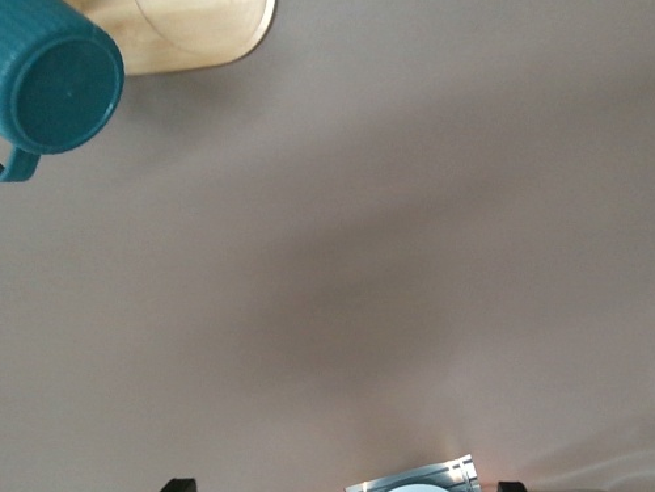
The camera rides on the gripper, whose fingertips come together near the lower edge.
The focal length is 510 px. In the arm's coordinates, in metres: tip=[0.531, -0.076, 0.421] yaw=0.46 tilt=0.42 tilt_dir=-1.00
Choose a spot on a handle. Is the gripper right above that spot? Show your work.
Handle: pixel (24, 162)
Spot straight below the gripper: (349, 161)
Gap right in the picture ≈ -0.183 m
Gap up in the picture ≈ 0.065 m
Picture right, in the arm's axes = (cos(yaw), sin(yaw)) = (cos(0.46), sin(0.46)) = (0.896, 0.444)
Picture up, in the arm's axes = (-sin(yaw), cos(yaw)) = (-0.444, 0.896)
Move = gap right × picture right + gap up × picture up = -0.183 × (0.896, 0.444) + 0.065 × (-0.444, 0.896) = (-0.193, -0.023) m
Target = tip + move = (0.531, -0.076) + (-0.193, -0.023) = (0.338, -0.099) m
Distance to move = √((-0.193)² + (-0.023)²) = 0.194 m
Lined up (within 0.02 m)? 0.194 ≥ 0.02, so no
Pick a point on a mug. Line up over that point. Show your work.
Mug: pixel (41, 72)
Spot straight below the gripper: (349, 161)
Gap right in the picture ≈ -0.147 m
Gap up in the picture ≈ 0.113 m
Picture right, in the arm's axes = (cos(yaw), sin(yaw)) = (cos(0.46), sin(0.46)) = (0.896, 0.444)
Picture up, in the arm's axes = (-sin(yaw), cos(yaw)) = (-0.444, 0.896)
Move = gap right × picture right + gap up × picture up = -0.147 × (0.896, 0.444) + 0.113 × (-0.444, 0.896) = (-0.182, 0.036) m
Target = tip + move = (0.531, -0.076) + (-0.182, 0.036) = (0.349, -0.040) m
Distance to move = √((-0.182)² + 0.036²) = 0.186 m
Lined up already (within 0.02 m)? 0.186 ≥ 0.02, so no
